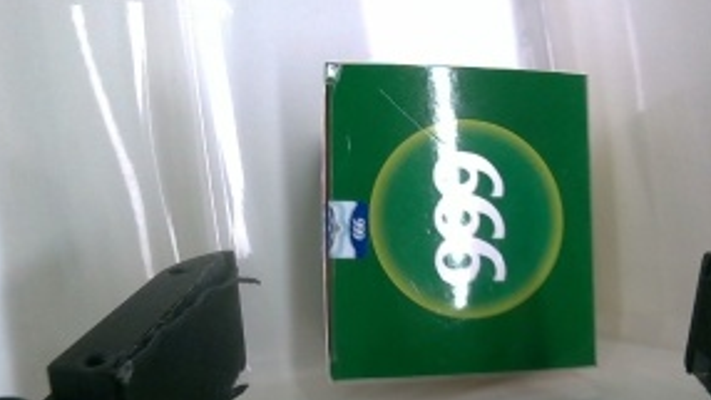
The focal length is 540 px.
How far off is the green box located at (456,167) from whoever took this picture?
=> About 14.8 centimetres.
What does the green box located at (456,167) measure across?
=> Roughly 7.4 centimetres.
